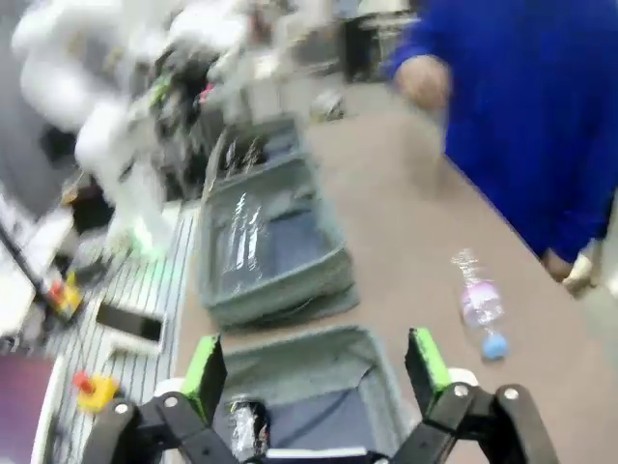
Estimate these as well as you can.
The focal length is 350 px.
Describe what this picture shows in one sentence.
A blurry view from a gripper with black and green fingers shows a brown table with grey bins, some holding items, a clear bottle lying on the right, a person in blue beside the table and a white robot arm in the background.
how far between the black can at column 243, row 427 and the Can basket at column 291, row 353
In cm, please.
10.4 cm
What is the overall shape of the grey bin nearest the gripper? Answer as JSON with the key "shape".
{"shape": "rectangular"}
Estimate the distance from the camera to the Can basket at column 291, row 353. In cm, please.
39.3 cm
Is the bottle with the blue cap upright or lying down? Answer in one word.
Lying
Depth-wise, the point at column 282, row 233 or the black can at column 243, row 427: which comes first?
the black can at column 243, row 427
